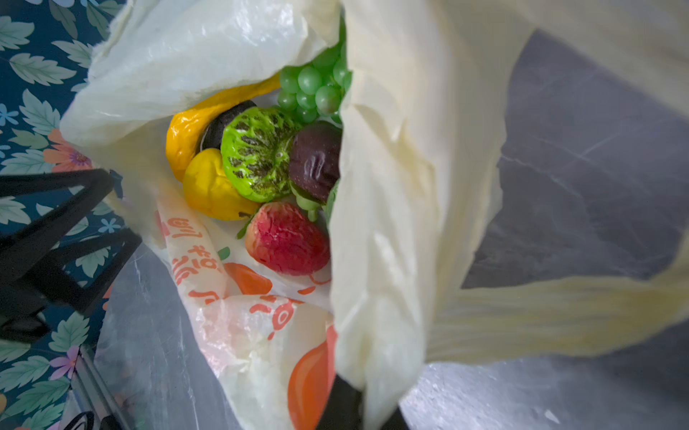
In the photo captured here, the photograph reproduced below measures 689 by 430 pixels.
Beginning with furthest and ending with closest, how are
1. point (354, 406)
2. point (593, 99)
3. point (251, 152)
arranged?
point (251, 152), point (593, 99), point (354, 406)

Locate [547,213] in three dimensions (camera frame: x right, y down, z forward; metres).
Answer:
(0.105, 0.003, 0.135)

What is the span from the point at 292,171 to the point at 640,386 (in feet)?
0.69

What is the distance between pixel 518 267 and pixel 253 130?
20.0 cm

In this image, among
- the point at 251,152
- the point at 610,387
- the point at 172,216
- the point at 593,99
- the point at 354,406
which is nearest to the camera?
the point at 354,406

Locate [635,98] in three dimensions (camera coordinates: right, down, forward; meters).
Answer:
(0.143, -0.053, 0.124)

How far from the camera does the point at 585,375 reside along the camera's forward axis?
0.385 ft

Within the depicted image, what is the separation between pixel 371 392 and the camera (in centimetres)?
6.8

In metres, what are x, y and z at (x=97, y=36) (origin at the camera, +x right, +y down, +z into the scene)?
(-0.512, -0.315, 0.473)

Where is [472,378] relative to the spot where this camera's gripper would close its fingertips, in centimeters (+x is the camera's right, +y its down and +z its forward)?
(6.7, 4.2, 4.6)

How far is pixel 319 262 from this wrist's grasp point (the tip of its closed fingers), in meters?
0.10

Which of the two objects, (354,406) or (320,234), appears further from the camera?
(320,234)

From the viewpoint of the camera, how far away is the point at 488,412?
13.4 cm

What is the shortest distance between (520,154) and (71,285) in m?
0.37

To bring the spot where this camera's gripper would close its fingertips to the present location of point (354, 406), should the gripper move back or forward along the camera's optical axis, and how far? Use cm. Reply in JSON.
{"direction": "back", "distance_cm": 2.9}

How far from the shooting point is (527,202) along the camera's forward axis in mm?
141

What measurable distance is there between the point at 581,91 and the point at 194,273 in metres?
0.28

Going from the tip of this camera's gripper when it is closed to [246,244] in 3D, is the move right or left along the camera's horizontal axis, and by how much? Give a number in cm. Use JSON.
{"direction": "left", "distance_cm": 8.6}

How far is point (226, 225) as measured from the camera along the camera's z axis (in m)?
0.23

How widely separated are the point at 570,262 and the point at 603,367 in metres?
0.05

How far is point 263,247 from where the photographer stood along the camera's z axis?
18.0 centimetres

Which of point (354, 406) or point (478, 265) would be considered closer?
point (354, 406)

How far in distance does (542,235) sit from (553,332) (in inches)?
1.86

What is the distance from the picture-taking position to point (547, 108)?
144mm

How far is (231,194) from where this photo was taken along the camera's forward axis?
8.53 inches

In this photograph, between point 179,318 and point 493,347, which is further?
point 179,318

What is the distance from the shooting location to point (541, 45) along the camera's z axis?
15.1 centimetres
